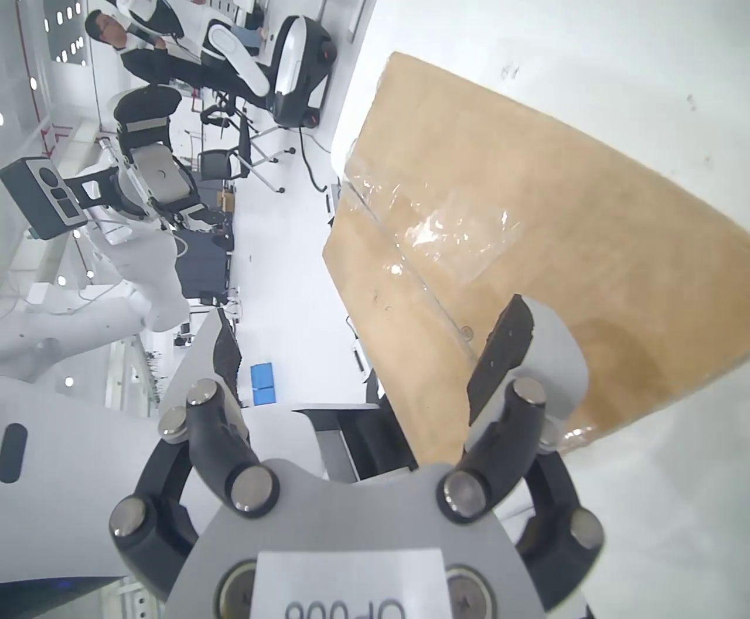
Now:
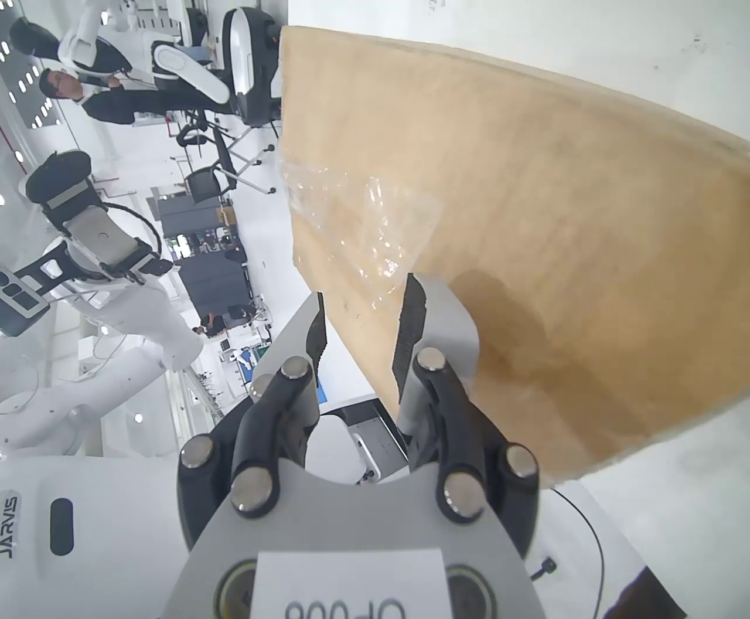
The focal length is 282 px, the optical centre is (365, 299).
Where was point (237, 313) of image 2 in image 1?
[207, 299]
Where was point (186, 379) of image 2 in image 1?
[132, 354]
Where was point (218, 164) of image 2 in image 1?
[236, 150]
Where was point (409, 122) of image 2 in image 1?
[503, 156]
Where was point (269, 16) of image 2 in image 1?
[327, 33]
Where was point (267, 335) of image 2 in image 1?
[232, 329]
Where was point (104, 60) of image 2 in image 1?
[160, 19]
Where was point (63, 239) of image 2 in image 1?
[115, 165]
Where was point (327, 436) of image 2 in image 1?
[295, 431]
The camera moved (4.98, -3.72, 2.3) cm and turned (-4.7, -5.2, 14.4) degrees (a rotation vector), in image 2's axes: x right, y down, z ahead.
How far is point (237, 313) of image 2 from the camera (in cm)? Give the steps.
Match in image 1: (207, 299)
Lens distortion: small
With the camera's turn undone = (207, 299) rotated by (4.7, 5.2, -14.4) degrees = (241, 311)
Shift in x = 241 - 237 = 4 px, too small to triangulate
Depth by eye ≈ 495.1 cm
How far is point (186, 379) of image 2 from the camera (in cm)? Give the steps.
Match in image 1: (132, 354)
Lens distortion: small
With the camera's turn undone = (132, 354) rotated by (4.7, 5.2, -14.4) degrees = (192, 376)
Shift in x = 192 - 186 = 6 px, too small to triangulate
Depth by eye ≈ 581.5 cm
